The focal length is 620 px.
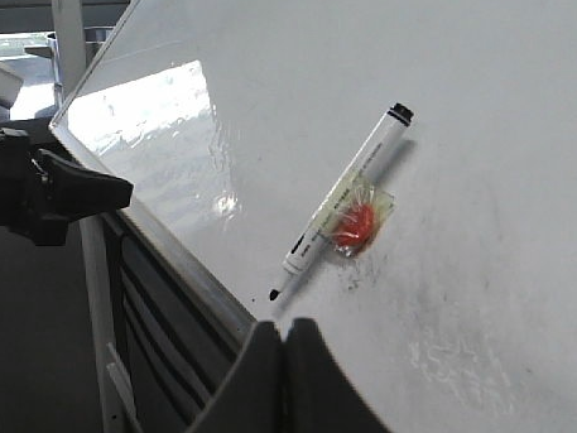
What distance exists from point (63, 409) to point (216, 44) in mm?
842

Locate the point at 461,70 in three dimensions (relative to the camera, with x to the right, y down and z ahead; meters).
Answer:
(0.102, -0.086, 0.364)

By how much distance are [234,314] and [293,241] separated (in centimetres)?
6.4

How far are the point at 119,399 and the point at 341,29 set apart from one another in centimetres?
78.0

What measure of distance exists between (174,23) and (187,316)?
16.05 inches

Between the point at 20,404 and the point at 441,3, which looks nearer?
the point at 441,3

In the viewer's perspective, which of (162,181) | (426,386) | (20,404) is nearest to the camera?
(426,386)

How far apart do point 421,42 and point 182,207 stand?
0.250m

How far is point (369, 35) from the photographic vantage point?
445mm

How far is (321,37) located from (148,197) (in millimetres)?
230

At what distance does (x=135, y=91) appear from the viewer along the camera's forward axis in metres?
0.740

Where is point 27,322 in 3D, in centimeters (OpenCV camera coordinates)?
(-45.8, 18.6, 109.3)

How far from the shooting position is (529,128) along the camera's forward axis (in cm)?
31.4

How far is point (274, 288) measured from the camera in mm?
401

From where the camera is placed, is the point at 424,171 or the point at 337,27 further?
the point at 337,27

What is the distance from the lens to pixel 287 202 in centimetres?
43.2

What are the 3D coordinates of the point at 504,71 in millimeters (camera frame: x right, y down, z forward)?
(119, -80, 341)

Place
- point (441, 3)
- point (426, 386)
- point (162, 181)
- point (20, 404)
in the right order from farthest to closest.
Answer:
point (20, 404) → point (162, 181) → point (441, 3) → point (426, 386)

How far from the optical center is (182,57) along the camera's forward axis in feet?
2.235

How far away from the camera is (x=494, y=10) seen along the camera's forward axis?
36.6 centimetres

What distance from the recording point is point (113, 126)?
741mm

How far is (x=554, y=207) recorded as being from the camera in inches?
11.24
